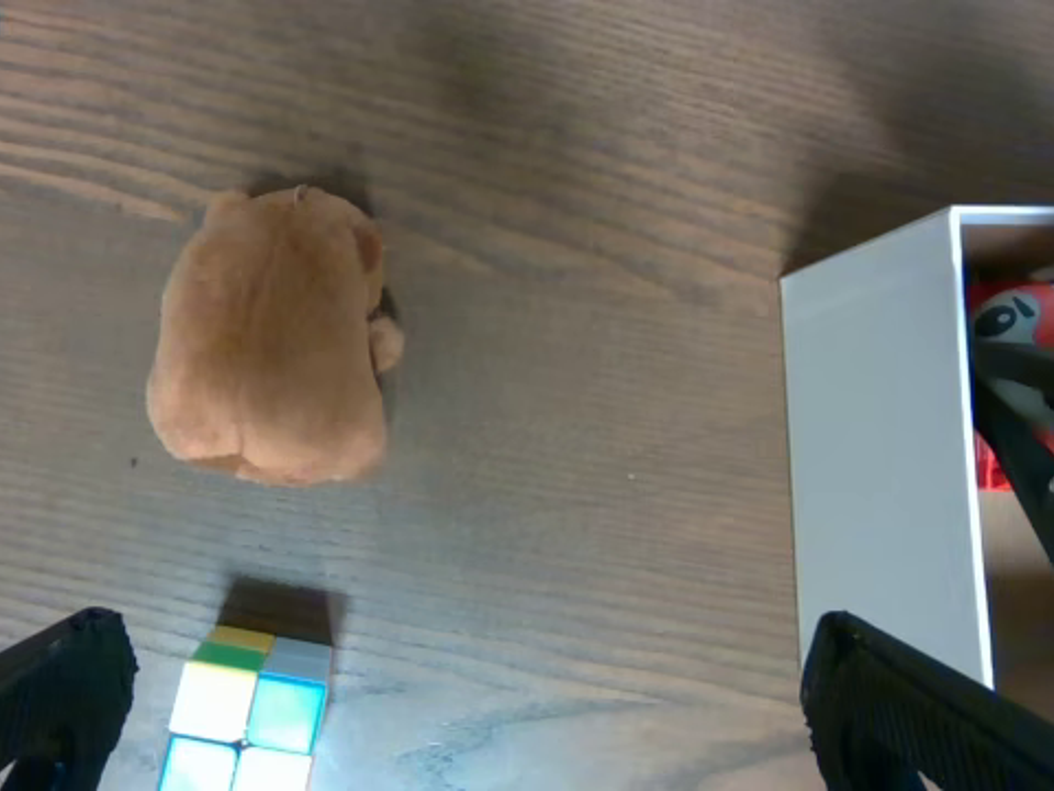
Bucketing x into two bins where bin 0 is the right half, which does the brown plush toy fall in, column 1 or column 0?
Column 1
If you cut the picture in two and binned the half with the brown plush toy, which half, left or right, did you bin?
Left
